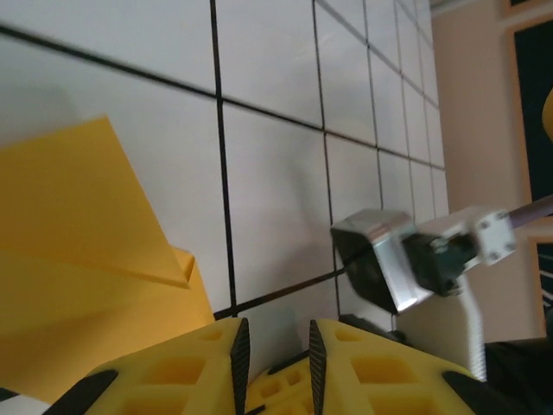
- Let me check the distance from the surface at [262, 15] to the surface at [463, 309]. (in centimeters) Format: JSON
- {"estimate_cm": 18.4}
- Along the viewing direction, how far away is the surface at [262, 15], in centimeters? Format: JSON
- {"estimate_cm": 19.6}
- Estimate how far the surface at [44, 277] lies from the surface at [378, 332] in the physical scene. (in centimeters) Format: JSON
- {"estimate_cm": 15.4}
